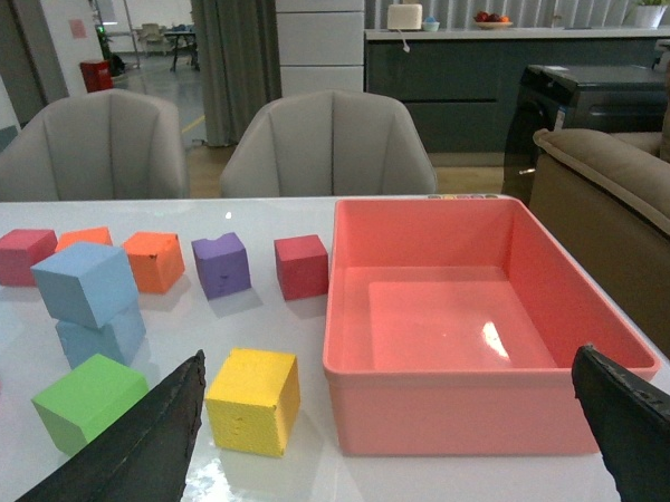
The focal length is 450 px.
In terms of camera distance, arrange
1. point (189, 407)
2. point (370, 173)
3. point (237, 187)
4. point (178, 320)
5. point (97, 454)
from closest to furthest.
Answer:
point (97, 454), point (189, 407), point (178, 320), point (237, 187), point (370, 173)

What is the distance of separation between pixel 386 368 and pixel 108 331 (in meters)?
0.29

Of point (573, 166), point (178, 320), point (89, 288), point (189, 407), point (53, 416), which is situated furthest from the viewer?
point (573, 166)

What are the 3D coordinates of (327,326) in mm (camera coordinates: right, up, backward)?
(-6, -62, -364)

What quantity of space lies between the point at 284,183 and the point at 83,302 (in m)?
0.69

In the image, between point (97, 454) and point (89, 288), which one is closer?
point (97, 454)

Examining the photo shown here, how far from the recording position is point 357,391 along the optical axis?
0.33 metres

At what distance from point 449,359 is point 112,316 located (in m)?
0.35

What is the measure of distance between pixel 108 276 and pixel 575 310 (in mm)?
458

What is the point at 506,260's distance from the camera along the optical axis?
24.38 inches

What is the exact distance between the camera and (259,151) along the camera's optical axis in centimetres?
99.8

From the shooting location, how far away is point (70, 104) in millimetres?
1058

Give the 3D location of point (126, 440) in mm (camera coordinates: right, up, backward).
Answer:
(-34, -31, -72)

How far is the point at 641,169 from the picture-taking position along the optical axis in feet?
3.83

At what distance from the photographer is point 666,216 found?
102.0cm

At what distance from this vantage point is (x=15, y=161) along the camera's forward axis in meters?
1.05

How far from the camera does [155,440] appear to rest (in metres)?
0.08

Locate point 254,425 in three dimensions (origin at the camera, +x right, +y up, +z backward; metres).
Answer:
(-0.066, -0.143, -0.359)

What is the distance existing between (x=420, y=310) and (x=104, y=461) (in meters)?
0.51

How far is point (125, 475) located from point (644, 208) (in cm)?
130.8

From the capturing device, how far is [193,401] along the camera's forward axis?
0.304 feet

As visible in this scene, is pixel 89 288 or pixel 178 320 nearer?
pixel 89 288

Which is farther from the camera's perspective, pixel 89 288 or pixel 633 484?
pixel 89 288
